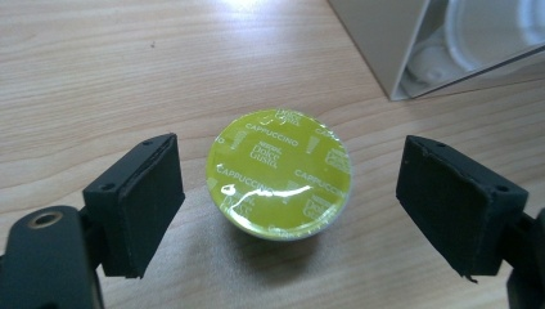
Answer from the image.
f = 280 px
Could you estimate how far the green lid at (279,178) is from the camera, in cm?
The green lid at (279,178) sits about 10.0 cm away.
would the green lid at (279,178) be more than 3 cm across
yep
